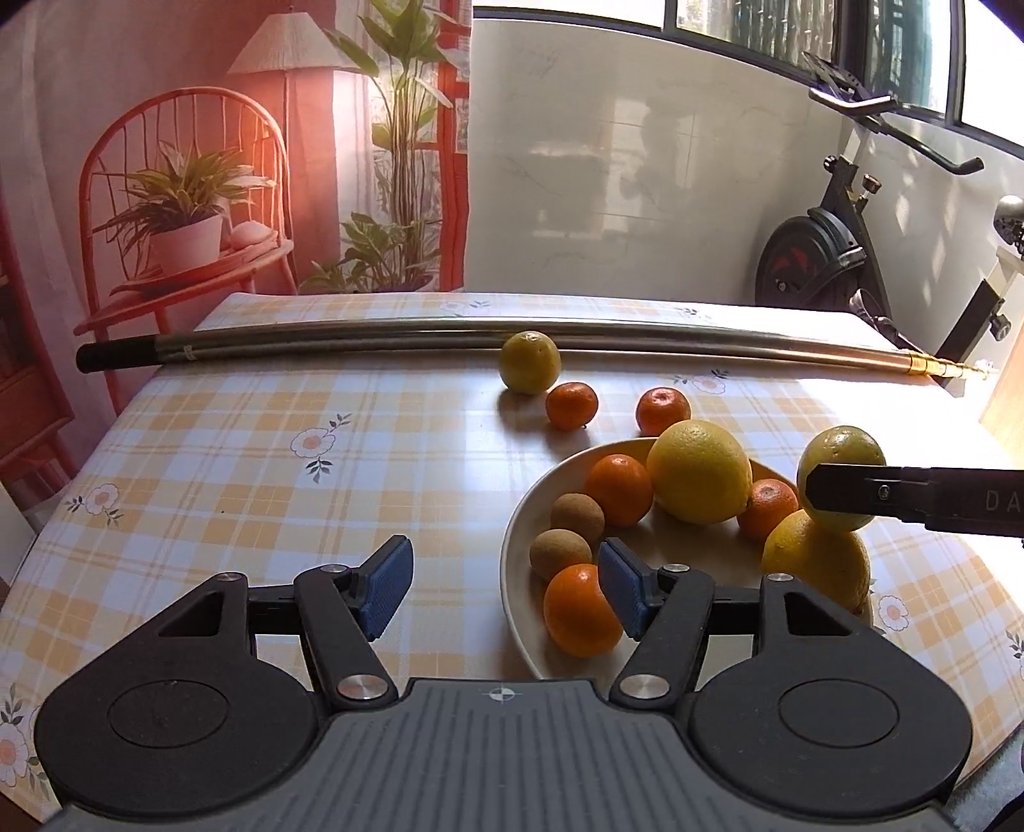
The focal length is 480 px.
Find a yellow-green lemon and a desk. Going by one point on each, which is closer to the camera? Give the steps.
Yellow-green lemon: pixel (530, 360), depth ≈ 33.4 cm
Desk: pixel (288, 461), depth ≈ 28.9 cm
Depths: 28.9 < 33.4
Closer: desk
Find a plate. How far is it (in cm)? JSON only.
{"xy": [512, 576], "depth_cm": 20.7}
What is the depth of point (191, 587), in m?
0.207
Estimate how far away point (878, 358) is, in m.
0.427
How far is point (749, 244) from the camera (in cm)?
141.0
